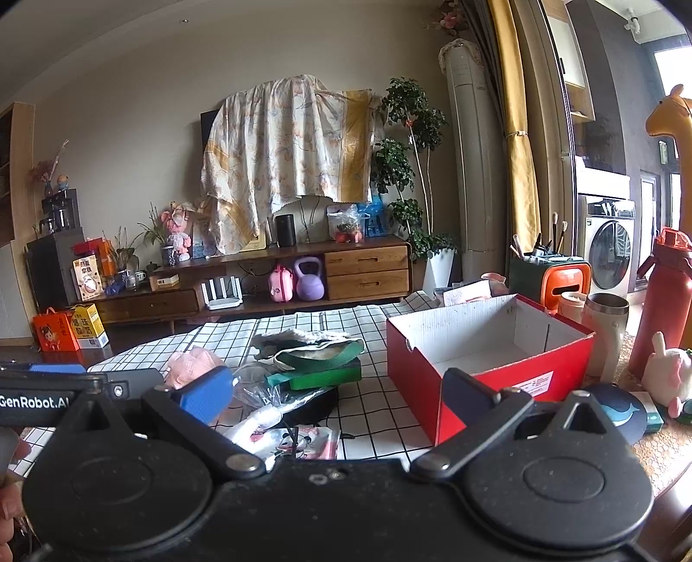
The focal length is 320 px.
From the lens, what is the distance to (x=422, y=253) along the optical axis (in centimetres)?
181.1

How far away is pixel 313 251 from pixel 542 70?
1751 millimetres

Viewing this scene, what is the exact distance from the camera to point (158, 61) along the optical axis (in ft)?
5.386

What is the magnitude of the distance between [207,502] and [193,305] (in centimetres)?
201.9

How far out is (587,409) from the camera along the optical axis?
0.075 meters

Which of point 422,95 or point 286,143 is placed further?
point 286,143

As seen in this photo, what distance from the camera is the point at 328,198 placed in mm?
2042

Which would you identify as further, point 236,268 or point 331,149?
point 236,268

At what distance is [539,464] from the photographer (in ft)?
0.173

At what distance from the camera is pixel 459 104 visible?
5.211ft

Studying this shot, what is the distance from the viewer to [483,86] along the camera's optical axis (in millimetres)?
1447

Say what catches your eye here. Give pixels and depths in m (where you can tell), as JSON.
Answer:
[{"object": "puff", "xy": [190, 365], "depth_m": 0.453}, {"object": "small white plush", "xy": [666, 376]}, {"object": "orange holder", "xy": [562, 281], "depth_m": 0.596}, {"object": "red box", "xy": [485, 359], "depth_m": 0.527}, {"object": "steel mug", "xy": [606, 329], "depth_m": 0.361}, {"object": "red bottle", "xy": [662, 303]}]

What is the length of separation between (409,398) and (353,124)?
1.860 metres

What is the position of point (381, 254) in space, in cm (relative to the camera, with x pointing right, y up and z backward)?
(23.8, 22.8, -183.1)

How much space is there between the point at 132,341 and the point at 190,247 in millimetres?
776

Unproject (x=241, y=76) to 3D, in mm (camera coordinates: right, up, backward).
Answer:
(-659, 1464, -1732)

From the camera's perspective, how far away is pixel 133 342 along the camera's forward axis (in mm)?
1854
